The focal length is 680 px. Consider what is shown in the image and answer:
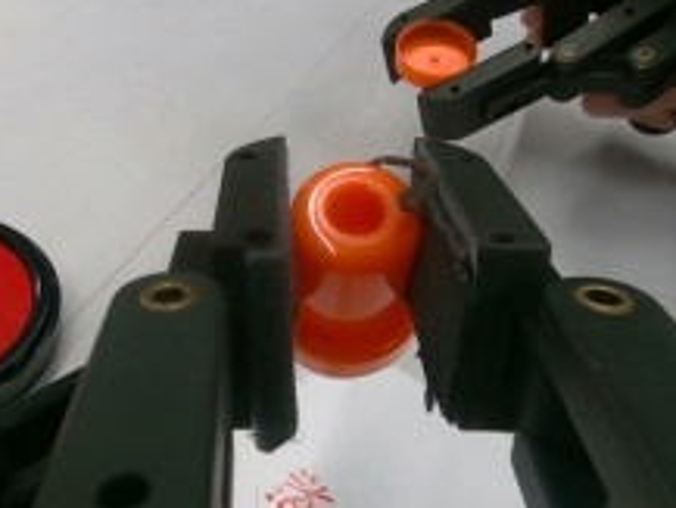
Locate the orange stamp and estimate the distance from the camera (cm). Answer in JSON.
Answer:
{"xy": [356, 266], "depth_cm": 9.4}

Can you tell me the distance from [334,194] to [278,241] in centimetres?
2.0

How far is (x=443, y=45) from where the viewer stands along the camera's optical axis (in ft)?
0.761

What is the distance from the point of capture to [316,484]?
0.173 meters

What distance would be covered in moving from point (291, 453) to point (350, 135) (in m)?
0.151

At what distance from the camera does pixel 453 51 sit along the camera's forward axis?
0.231 meters

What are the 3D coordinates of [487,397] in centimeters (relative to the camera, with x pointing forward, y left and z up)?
(8.0, -1.7, -1.7)

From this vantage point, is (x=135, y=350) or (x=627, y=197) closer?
(x=135, y=350)

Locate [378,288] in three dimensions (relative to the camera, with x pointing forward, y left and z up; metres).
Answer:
(0.097, -0.006, -0.005)

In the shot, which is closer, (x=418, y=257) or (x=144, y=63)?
(x=418, y=257)

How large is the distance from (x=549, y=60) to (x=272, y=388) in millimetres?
175

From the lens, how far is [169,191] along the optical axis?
23.5 centimetres

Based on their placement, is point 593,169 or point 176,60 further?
point 593,169

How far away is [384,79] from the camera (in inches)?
12.85

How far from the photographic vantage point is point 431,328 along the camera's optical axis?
8.9cm

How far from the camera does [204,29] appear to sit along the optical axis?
0.318 m

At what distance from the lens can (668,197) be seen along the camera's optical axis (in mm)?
315

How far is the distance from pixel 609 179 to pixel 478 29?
11.1cm
